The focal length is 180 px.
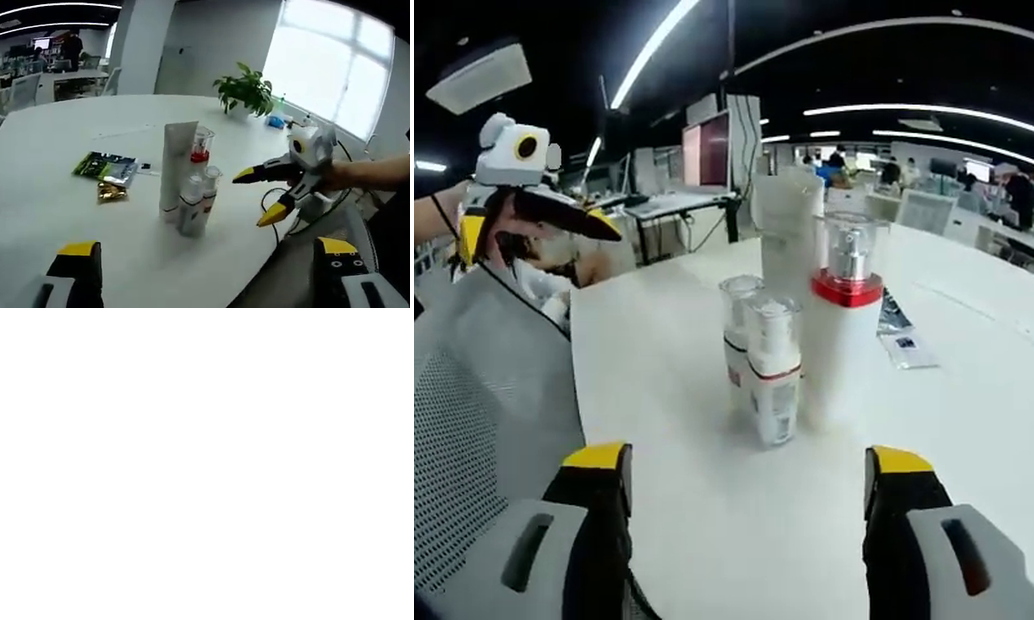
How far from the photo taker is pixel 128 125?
2.153 feet

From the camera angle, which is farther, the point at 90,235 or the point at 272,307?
the point at 90,235

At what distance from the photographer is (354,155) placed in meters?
1.70

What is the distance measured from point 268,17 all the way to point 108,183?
301.1 cm

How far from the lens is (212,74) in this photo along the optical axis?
291.8 centimetres

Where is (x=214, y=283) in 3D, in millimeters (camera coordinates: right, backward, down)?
(14, -223, 198)

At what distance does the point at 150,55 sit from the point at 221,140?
2727 mm

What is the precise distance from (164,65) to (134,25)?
1.50m

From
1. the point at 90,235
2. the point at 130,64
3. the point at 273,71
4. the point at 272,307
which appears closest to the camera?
the point at 272,307

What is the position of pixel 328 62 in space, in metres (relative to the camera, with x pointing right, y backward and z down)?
(1.638, -1.737, -1.237)

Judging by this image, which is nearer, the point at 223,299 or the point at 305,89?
the point at 223,299

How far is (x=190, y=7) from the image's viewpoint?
9.431 ft

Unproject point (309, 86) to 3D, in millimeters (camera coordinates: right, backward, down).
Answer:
(1423, -2011, -944)

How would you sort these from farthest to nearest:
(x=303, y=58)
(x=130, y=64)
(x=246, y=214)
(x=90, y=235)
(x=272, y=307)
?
(x=130, y=64)
(x=303, y=58)
(x=246, y=214)
(x=90, y=235)
(x=272, y=307)

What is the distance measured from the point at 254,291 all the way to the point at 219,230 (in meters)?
0.14

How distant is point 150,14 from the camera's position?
2.20 meters

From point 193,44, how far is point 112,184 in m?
3.48

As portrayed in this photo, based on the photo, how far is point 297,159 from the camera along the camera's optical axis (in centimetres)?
28.9

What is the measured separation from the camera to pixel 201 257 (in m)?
0.26

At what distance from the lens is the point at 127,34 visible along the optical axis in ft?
7.07

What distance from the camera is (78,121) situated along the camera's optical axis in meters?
0.59

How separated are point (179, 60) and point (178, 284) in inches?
149.93

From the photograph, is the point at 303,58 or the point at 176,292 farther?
the point at 303,58
